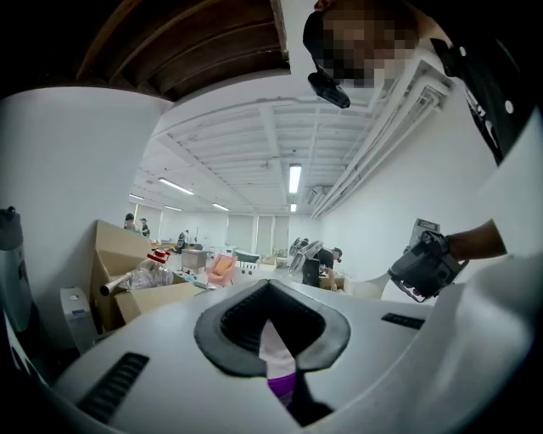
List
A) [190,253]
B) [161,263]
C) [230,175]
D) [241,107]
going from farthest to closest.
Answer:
1. [190,253]
2. [230,175]
3. [241,107]
4. [161,263]

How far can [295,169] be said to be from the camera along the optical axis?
1957mm

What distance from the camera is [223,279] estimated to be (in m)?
2.767

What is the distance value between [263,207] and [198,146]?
135.13 inches

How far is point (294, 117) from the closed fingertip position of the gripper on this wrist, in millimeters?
1827

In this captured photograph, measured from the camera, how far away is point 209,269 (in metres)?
2.974

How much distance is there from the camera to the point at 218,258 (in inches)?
131.38

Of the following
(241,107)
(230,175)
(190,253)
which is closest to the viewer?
(241,107)

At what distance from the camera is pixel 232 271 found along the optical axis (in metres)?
3.177

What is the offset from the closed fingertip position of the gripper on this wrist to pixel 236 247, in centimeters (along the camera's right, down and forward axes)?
(-129.6, 114.8, 497.6)

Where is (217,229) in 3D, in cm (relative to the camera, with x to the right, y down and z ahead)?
(-201.0, 46.1, 493.0)

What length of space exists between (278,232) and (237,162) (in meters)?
3.327

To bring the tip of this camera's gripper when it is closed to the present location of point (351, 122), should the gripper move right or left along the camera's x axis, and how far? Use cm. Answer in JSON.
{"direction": "right", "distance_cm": 106.0}

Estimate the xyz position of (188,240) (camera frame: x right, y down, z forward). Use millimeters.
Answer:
(-3283, 938, 4805)

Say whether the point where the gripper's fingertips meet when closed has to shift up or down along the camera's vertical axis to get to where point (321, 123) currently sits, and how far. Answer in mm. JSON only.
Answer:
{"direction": "up", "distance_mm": 1273}

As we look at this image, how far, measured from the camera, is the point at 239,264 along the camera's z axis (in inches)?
134.68

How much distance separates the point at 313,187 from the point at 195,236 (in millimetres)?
4762

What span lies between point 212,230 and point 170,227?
1.824 meters

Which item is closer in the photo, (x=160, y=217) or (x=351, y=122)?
(x=351, y=122)

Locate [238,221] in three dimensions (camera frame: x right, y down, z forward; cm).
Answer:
(-117.9, 15.7, 513.6)

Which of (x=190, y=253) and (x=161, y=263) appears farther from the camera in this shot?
(x=190, y=253)

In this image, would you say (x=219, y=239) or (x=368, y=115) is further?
(x=219, y=239)

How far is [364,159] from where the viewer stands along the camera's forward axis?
1448mm

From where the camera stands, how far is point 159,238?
4.285m

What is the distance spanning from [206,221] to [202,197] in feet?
3.555

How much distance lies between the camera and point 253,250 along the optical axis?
504.9 centimetres

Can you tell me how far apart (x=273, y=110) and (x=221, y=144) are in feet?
3.497
